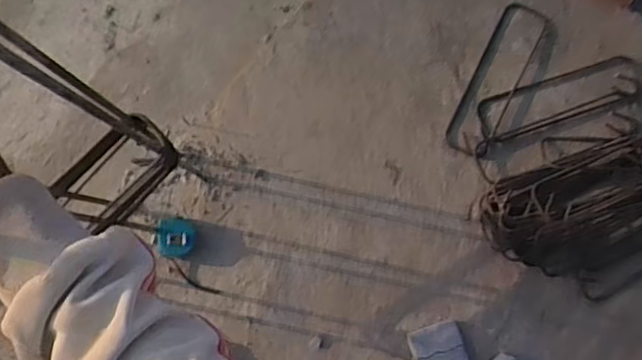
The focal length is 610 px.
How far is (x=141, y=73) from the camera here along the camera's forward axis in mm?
1337

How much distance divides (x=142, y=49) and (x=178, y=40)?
8.3cm

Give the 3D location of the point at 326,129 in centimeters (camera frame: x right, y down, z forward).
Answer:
(1.2, -10.7, 128.8)

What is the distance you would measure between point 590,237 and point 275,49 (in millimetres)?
761

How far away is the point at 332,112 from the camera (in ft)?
4.234

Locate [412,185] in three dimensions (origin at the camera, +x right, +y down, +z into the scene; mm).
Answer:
(192, 11, 1276)

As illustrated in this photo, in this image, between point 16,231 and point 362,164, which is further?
point 362,164

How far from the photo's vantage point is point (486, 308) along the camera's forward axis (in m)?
1.238

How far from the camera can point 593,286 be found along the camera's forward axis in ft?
4.096

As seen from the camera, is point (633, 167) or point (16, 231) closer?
point (16, 231)

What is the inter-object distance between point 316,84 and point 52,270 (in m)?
1.020

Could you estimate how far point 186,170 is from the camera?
1.278m

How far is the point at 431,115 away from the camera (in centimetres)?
129.1

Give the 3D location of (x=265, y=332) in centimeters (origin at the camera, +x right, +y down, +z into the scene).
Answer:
(-11.4, 31.2, 123.7)

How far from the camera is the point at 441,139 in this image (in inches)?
50.47

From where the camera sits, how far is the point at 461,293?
1.247m

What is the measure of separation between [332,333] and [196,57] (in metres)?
0.665

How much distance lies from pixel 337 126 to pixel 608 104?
0.580 m

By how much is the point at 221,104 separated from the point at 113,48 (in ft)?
0.924

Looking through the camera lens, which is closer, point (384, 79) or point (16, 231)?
point (16, 231)

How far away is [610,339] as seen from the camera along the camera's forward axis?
1.206m
